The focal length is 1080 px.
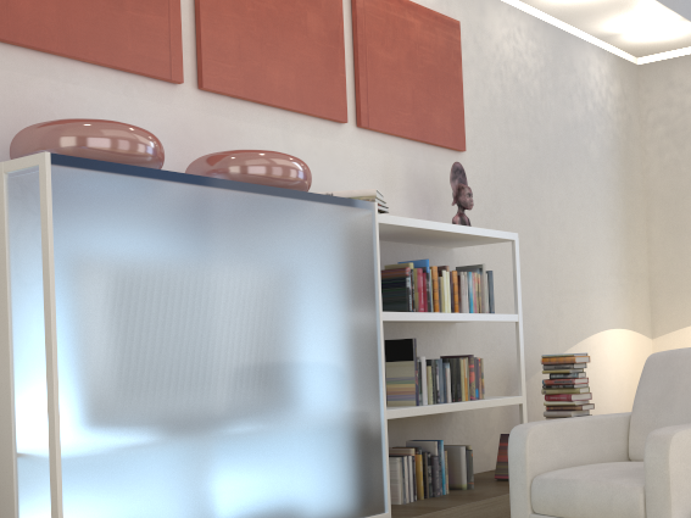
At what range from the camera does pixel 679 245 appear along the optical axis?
27.6ft

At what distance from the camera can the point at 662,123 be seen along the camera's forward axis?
857cm

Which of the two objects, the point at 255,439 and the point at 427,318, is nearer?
the point at 255,439

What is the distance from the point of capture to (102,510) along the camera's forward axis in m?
3.52

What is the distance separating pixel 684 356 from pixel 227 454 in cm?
196

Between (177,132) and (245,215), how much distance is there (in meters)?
0.87

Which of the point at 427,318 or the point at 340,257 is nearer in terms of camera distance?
the point at 340,257

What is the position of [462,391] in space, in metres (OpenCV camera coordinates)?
(0.62, 0.70, 5.67)

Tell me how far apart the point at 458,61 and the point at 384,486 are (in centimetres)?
297

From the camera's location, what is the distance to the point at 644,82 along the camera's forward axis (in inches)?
342

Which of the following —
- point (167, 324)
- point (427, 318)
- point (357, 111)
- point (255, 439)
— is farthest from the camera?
point (357, 111)

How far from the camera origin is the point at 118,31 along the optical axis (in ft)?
15.1

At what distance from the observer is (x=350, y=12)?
5873mm

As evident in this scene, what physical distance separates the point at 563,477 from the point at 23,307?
6.84ft

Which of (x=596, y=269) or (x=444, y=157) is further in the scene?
(x=596, y=269)

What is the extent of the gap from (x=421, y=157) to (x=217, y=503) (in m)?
2.91

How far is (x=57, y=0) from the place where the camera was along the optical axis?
4399 mm

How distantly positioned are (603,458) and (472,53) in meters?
3.12

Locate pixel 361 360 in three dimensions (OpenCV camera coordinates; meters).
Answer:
(0.07, 0.43, 4.59)

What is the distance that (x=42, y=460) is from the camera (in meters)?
3.47

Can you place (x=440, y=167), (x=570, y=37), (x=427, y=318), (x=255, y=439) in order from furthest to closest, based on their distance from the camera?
(x=570, y=37), (x=440, y=167), (x=427, y=318), (x=255, y=439)

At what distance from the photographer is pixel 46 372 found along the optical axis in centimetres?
346

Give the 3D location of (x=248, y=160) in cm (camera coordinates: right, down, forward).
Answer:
(-38, -39, 441)
